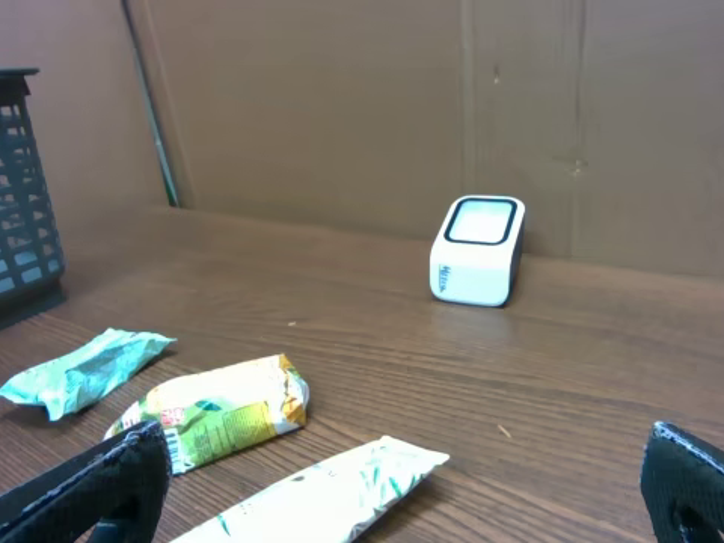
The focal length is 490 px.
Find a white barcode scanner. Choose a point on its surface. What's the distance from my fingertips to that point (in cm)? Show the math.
Where the fingertips would meet: pixel (401, 449), depth ~ 9.5 cm
White barcode scanner: pixel (475, 254), depth ~ 52.0 cm
Forward = object depth - fingertip depth = 52.0 - 9.5 = 42.5 cm
Right of the fingertips ~ 7.8 cm
Down from the fingertips ~ -5.1 cm
Total distance = sqrt(forward**2 + right**2 + down**2) = sqrt(42.5**2 + 7.8**2 + (-5.1)**2) = 43.5 cm
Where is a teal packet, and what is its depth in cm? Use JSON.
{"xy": [67, 383], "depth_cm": 40.8}
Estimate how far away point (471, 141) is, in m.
0.65
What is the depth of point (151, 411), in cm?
34.3
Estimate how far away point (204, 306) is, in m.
0.59
